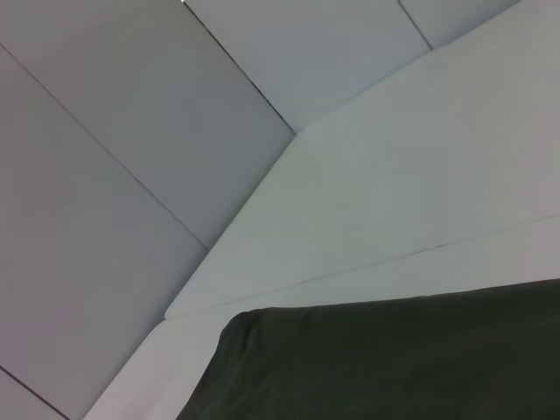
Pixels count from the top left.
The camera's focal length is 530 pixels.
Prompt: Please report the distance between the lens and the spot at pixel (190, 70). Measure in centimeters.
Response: 115.1 centimeters

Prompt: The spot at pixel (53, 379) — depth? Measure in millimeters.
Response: 837 millimeters

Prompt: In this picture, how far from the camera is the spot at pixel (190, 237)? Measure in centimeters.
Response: 105.6 centimeters

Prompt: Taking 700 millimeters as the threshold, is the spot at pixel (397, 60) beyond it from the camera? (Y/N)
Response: Y

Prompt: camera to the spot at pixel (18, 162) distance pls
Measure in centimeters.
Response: 88.1 centimeters

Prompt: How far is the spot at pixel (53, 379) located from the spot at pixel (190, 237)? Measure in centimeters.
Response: 35.0 centimeters

